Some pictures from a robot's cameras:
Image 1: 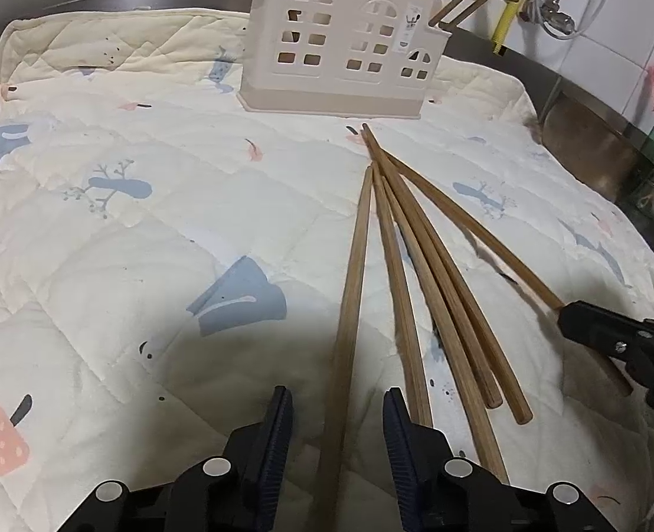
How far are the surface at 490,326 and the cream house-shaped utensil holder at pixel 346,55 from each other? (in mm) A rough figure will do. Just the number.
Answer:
252
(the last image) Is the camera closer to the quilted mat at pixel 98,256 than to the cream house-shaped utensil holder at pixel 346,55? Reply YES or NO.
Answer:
YES.
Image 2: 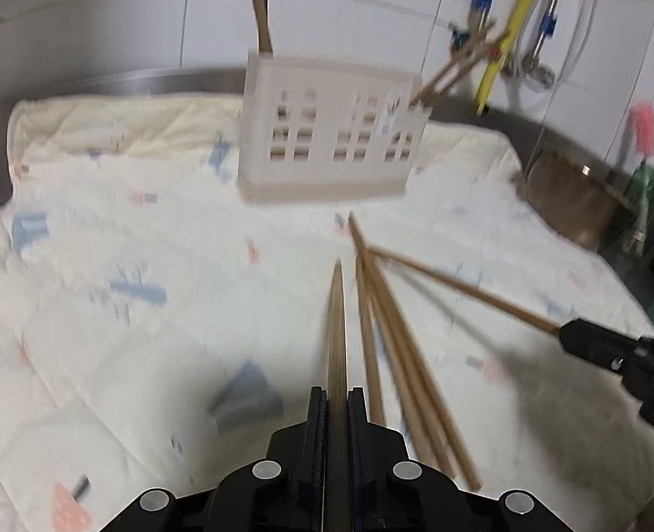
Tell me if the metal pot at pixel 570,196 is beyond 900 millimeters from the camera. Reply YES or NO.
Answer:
NO.
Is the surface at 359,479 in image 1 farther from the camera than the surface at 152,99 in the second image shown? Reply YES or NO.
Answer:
NO.
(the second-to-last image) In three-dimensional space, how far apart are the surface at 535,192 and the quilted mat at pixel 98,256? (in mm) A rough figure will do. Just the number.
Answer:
358
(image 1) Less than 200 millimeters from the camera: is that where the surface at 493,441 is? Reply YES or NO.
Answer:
YES.
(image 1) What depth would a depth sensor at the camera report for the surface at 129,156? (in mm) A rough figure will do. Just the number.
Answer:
213
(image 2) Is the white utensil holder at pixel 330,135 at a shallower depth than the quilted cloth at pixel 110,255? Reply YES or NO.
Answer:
NO.
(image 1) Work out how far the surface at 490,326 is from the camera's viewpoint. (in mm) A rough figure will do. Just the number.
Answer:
168
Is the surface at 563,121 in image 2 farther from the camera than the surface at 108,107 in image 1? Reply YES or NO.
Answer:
YES.
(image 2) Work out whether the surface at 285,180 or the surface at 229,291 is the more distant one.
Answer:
surface at 285,180
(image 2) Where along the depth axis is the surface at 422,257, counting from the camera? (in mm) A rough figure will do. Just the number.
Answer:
321
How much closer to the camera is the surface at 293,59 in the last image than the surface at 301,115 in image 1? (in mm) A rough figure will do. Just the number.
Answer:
42
